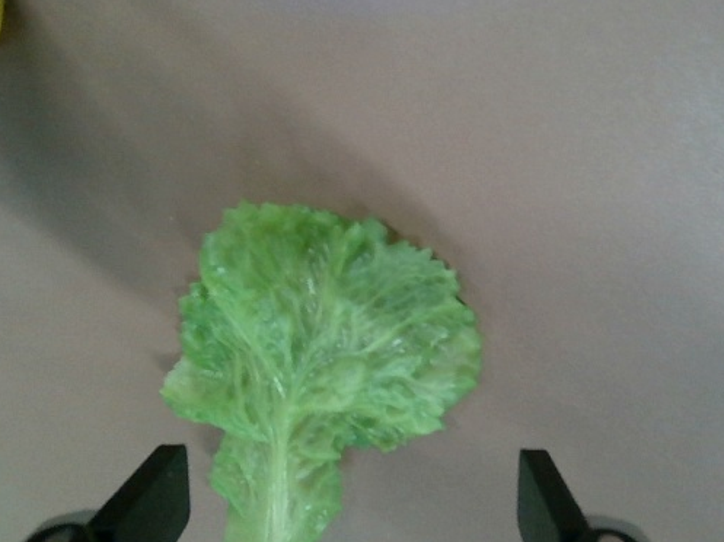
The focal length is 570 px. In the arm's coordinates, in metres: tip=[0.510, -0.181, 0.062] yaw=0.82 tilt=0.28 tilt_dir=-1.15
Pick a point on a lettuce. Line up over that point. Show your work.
Lettuce: pixel (331, 337)
Spot straight below the gripper: (378, 372)
Gap right in the image ~ -0.017 m
Gap up in the image ~ 0.013 m
Image right, in the arm's axes = (cos(yaw), sin(yaw)) = (cos(0.82), sin(0.82)) = (0.682, 0.731)
Image up, in the arm's axes = (-sin(yaw), cos(yaw)) = (-0.731, 0.682)
Move = gap right * image right + gap up * image up = -0.017 * (0.682, 0.731) + 0.013 * (-0.731, 0.682) = (-0.021, -0.004) m
Goal = tip + move = (0.510, -0.181) + (-0.021, -0.004) = (0.489, -0.185) m
Distance to move = sqrt((-0.021)**2 + (-0.004)**2) = 0.021 m
Lined up already (within 0.02 m)? 0.021 >= 0.02, so no
